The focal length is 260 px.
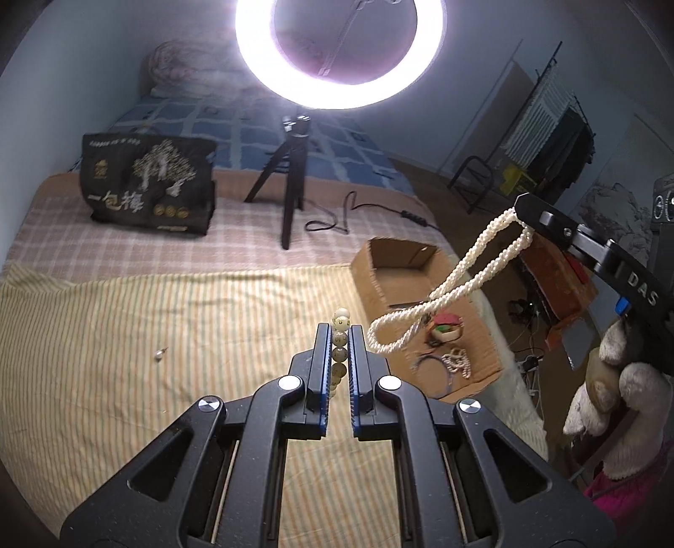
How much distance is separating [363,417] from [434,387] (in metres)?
0.313

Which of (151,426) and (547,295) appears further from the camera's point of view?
(547,295)

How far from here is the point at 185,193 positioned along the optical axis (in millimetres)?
303

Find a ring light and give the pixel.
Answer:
(339, 55)

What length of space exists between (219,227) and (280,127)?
557 mm

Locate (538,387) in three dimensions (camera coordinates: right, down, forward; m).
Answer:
(0.943, 0.571, 0.844)

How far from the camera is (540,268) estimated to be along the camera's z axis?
1.309 metres

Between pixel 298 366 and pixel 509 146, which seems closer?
pixel 298 366

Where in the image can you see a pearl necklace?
[453,291]

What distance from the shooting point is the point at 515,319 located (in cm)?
111.3

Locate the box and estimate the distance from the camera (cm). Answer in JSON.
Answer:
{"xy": [367, 274], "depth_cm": 35.8}

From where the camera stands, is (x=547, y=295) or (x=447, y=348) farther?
(x=547, y=295)

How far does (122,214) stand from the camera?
0.285m

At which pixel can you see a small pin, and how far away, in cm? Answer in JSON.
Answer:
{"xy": [160, 353], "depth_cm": 22.9}

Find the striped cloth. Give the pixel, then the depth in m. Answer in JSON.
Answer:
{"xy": [127, 329], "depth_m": 0.223}

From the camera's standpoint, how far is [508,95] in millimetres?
1510

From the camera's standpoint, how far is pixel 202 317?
28.0 centimetres

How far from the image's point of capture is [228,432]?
63 mm

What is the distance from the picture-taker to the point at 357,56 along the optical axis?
24.8cm

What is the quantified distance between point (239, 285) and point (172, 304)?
0.312 ft

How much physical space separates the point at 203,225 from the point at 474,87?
2149mm

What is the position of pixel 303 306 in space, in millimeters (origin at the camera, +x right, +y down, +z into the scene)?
(-45, 54, 346)

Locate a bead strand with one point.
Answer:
[339,347]
